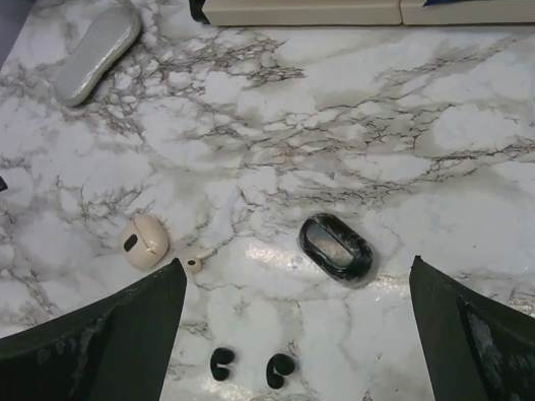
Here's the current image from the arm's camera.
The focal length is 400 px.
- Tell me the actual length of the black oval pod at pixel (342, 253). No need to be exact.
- 7 cm.
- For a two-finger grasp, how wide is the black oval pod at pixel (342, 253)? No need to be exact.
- 4 cm.
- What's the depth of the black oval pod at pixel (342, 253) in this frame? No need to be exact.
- 31 cm.
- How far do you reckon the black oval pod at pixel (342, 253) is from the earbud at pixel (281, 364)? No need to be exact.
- 10 cm.
